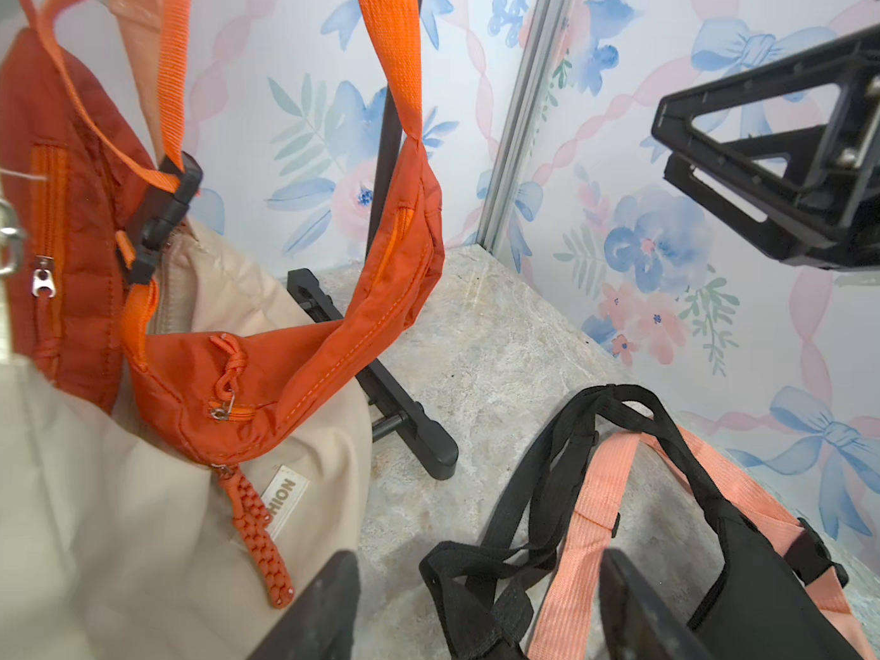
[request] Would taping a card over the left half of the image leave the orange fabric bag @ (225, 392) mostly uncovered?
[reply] no
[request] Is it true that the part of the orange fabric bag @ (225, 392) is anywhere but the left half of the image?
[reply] no
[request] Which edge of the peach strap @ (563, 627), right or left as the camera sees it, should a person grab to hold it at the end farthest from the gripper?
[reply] right
